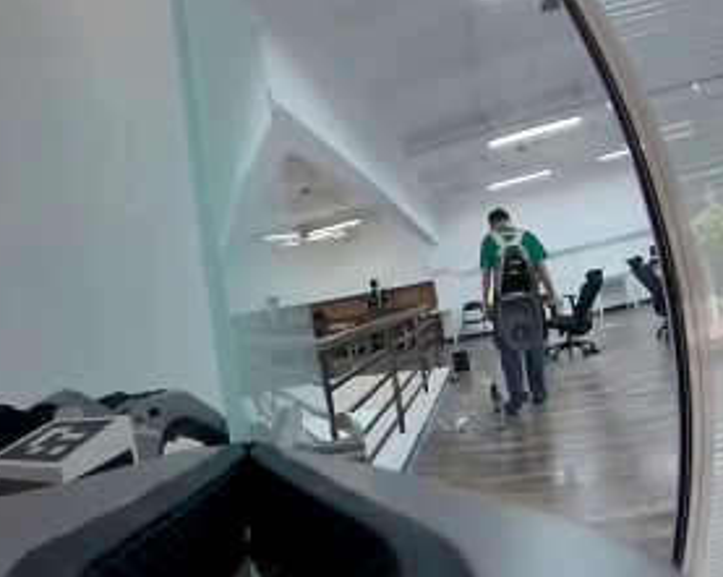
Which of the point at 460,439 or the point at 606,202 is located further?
the point at 606,202

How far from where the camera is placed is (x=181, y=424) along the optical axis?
0.856ft

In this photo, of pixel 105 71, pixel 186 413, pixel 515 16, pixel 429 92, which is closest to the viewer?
pixel 186 413

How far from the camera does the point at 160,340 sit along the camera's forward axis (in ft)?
2.01

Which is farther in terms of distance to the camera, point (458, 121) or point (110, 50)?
point (458, 121)

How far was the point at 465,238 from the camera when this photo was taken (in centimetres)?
453.2

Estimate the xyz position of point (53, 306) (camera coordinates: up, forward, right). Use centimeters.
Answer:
(-3.5, 42.8, -41.1)

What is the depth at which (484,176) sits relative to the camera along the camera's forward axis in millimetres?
4480

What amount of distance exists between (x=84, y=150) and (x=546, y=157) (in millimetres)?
4784

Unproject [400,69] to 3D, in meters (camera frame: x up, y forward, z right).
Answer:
(1.879, 3.198, 0.415)

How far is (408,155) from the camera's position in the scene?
14.042 ft

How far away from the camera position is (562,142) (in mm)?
4289

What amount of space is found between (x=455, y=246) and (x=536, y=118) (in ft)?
5.40

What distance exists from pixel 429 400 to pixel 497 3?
343.1cm

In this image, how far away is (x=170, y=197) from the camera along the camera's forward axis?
27.11 inches

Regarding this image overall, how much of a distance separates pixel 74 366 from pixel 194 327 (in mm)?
271

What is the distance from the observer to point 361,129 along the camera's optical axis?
10.849ft
